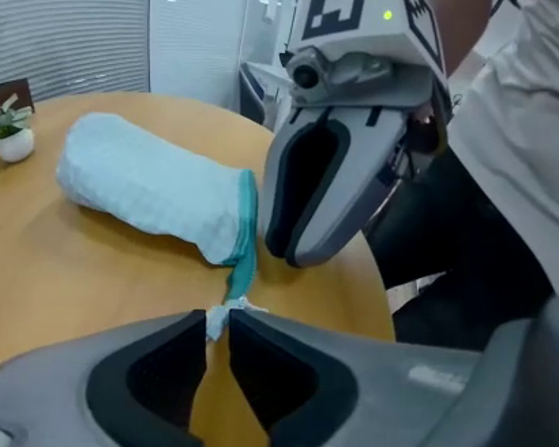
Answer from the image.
**Question:** Depth to the surface at (x=75, y=68), please.
**Answer:** 418 millimeters

**Question:** camera to the surface at (x=123, y=79) distance pls
**Answer:** 665 millimeters

**Question:** nearer the camera? the surface at (x=79, y=45) or the surface at (x=214, y=220)
**Answer:** The surface at (x=214, y=220)

**Question:** Given 600 millimeters, is the surface at (x=357, y=243) nearer the camera than that? Yes or no?
**Answer:** Yes

**Question:** Estimate how far from the lens the surface at (x=188, y=243) is.
**Answer:** 157 millimeters

**Question:** What's the z-distance of the surface at (x=104, y=184) from the camera?
**Answer:** 116 millimeters

